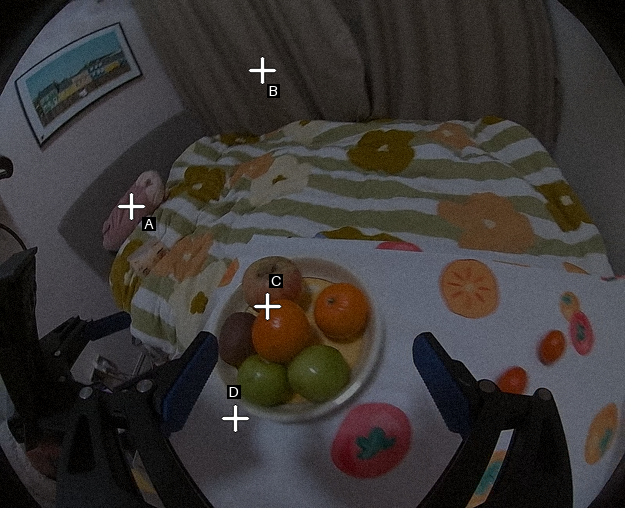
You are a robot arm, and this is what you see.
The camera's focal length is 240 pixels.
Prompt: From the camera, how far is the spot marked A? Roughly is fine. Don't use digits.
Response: Seventy-nine centimetres.

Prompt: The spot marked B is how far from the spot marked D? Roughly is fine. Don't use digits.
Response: One hundred thirty-nine centimetres.

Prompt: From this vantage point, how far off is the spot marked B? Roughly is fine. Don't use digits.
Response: Ninety-two centimetres.

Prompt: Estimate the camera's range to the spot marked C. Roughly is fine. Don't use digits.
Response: Twenty-three centimetres.

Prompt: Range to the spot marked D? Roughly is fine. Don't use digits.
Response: Twenty-three centimetres.

